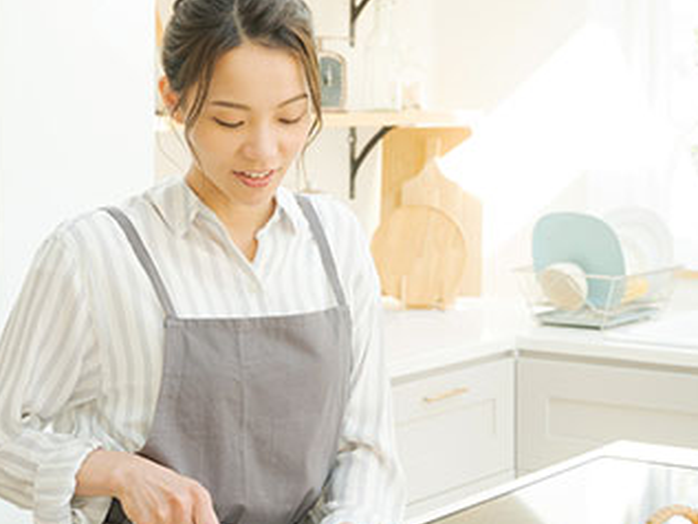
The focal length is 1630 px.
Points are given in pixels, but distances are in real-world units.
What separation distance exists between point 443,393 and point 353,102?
1004mm

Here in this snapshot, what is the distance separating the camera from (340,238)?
2035 millimetres

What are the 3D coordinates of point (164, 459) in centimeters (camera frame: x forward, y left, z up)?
(186, 21, -22)

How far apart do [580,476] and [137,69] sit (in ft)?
3.63

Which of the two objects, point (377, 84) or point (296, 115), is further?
point (377, 84)

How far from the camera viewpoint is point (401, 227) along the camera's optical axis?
4.27 m

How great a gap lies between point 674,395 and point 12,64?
5.40 feet

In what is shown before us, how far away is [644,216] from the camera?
4.12m

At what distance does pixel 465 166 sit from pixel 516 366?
882 millimetres

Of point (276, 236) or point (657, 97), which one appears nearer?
point (276, 236)

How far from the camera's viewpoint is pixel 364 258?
2.04 meters

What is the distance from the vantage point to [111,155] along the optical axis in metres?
2.88

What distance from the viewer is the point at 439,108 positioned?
4.67 m

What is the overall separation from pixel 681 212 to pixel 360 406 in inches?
102

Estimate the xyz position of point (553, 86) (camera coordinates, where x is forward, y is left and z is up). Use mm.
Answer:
(4436, -557, 476)

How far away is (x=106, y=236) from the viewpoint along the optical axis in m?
1.86

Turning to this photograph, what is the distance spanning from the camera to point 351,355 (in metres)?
2.01

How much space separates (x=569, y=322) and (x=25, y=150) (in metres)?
1.60

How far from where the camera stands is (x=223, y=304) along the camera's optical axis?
6.26ft

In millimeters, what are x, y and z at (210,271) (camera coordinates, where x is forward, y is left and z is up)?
(1919, 162, -12)

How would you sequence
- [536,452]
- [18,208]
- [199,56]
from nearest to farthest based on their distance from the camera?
[199,56], [18,208], [536,452]

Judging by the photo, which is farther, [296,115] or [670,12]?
[670,12]

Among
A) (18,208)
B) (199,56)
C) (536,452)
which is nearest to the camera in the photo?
(199,56)
